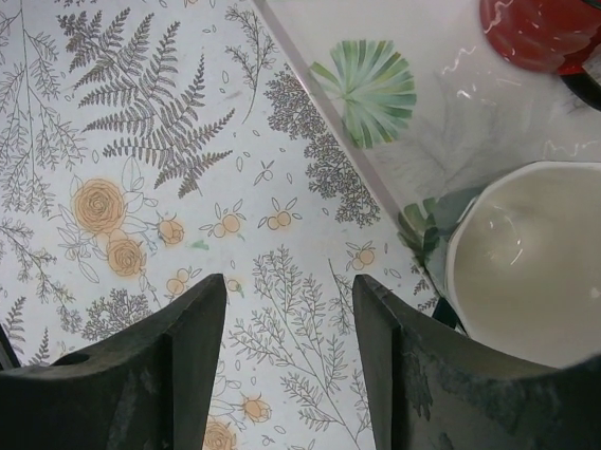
- is pixel (544,25) further away than 41 cm from cam
(yes/no)
- No
- is pixel (328,333) further away than 45 cm from cam
(yes/no)
- No
- is pixel (223,372) further away than 10 cm from cam
(yes/no)
- Yes
